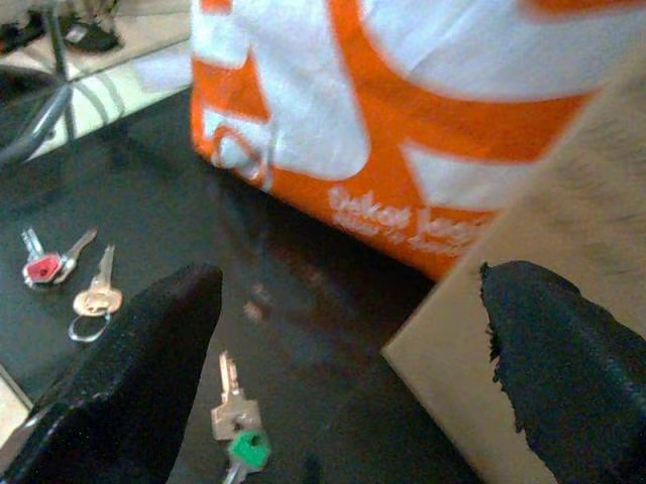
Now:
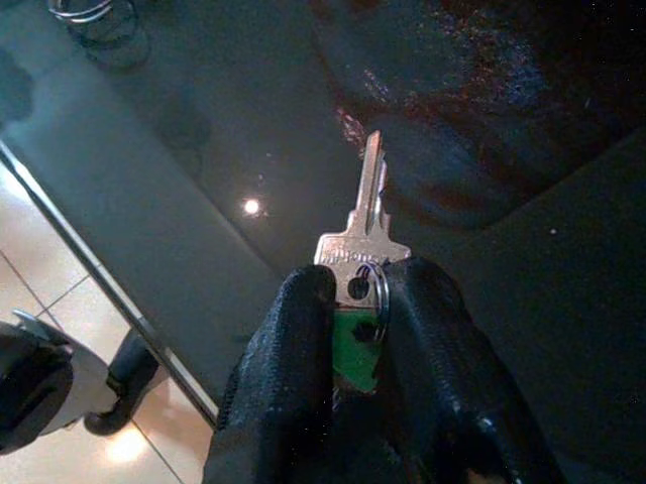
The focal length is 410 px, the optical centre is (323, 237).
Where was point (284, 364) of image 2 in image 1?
on the gripper
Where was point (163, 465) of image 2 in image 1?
out of view
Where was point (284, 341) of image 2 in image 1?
on the gripper
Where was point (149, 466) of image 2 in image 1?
out of view
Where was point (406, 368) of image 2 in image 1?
on the gripper
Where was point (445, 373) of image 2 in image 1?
on the gripper
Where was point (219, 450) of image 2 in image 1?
on the gripper
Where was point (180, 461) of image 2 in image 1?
out of view
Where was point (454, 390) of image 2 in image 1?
on the gripper
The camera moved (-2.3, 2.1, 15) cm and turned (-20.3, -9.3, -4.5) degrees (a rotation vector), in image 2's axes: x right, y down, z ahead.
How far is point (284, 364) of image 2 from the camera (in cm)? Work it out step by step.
In image 1: it moves with the camera, so can't triangulate
Estimated depth ≈ 6.5 cm
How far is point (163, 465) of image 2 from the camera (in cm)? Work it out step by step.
In image 1: out of view, so can't triangulate
Estimated depth ≈ 73.3 cm
